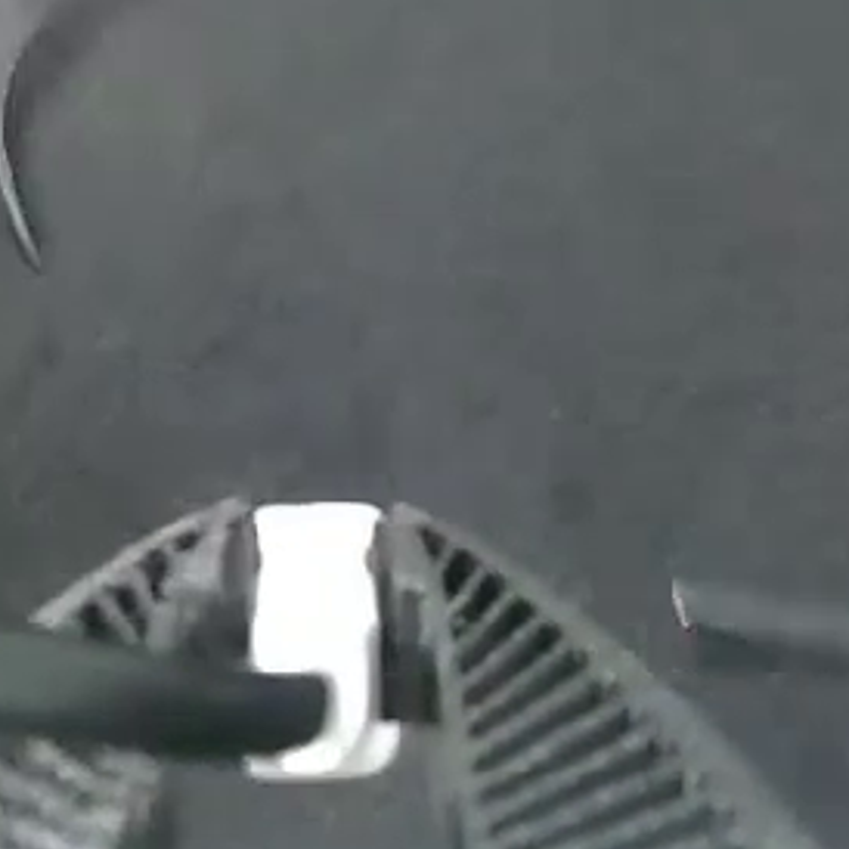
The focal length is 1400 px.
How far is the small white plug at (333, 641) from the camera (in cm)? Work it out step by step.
Real size ≈ 1.0 cm
Opposite edges: (249, 641), (379, 641)
Size in the image = 379 − 249 = 130 px
Depth = focal length × real size / size in the image = 1400 × 1.0 / 130 = 10.8 cm
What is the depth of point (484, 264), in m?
0.242
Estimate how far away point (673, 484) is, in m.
0.218
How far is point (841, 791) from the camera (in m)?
0.194
